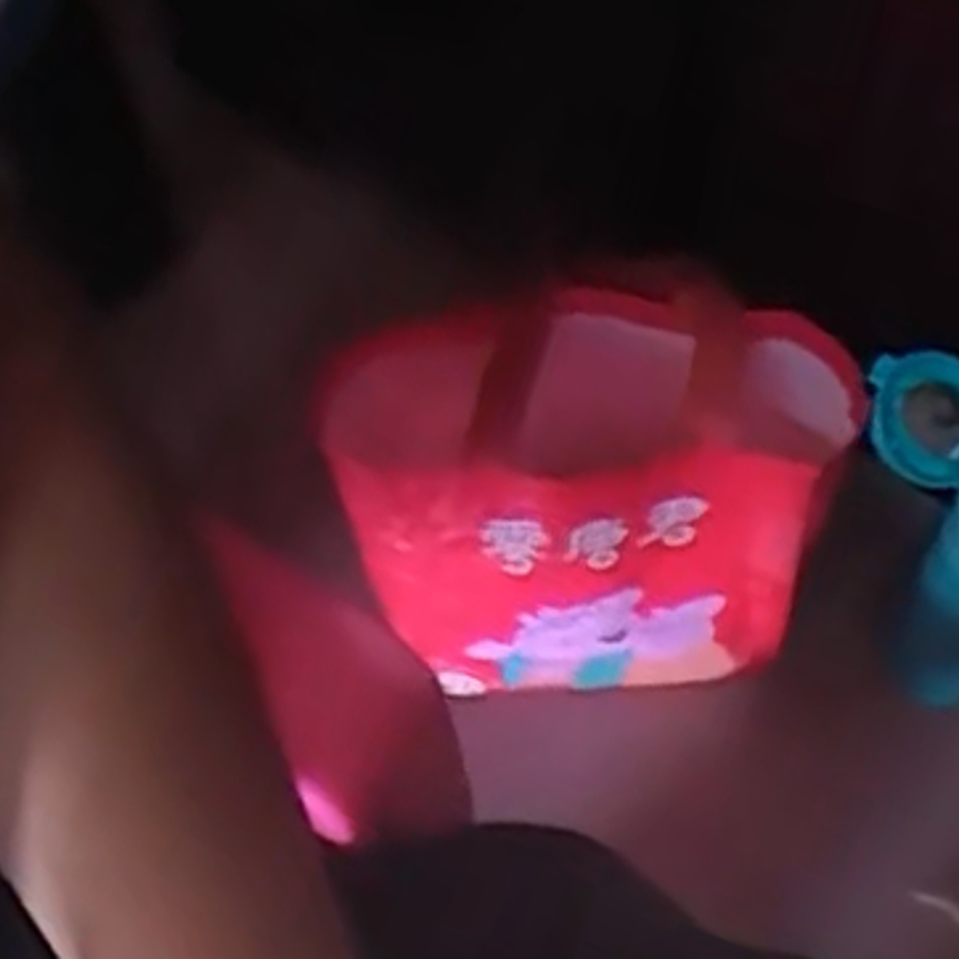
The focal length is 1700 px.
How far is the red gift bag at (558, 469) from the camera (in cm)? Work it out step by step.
Edges: (317, 428), (862, 428)
True size: about 27.1 cm
Size in the image = 862 - 317 = 545 px
Depth = focal length * true size / size in the image = 1700 * 27.1 / 545 = 84.5 cm
